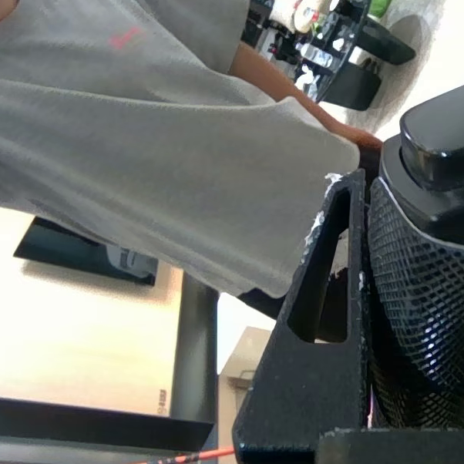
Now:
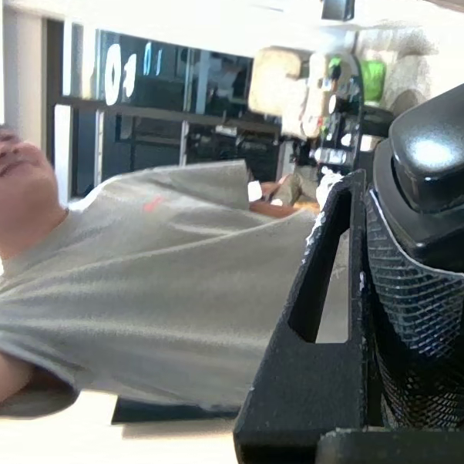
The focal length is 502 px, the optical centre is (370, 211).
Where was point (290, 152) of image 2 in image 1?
[271, 41]
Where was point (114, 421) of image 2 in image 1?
[18, 253]
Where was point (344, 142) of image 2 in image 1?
[335, 45]
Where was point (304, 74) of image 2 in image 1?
out of view
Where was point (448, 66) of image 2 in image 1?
out of view
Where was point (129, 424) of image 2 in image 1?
[34, 261]
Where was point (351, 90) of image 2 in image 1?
out of view
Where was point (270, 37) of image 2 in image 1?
out of view
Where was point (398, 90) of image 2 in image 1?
[404, 12]
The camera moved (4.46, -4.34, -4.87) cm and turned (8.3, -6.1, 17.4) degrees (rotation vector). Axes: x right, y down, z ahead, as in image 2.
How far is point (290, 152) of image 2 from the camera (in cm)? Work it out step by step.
Match in image 1: (271, 41)
Lens distortion: small
With the camera's turn undone = (271, 41) rotated by (-8.3, 6.1, -17.4) degrees = (294, 147)
Shift in y = 147 - 152 = -5 px, too small to triangulate
Estimated depth ≈ 479.7 cm
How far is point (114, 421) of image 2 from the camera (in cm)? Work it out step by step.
Match in image 1: (18, 253)
Lens distortion: small
With the camera's turn undone = (18, 253) rotated by (-8.3, 6.1, -17.4) degrees = (119, 415)
Shift in y = 415 - 421 = -6 px, too small to triangulate
Estimated depth ≈ 260.5 cm
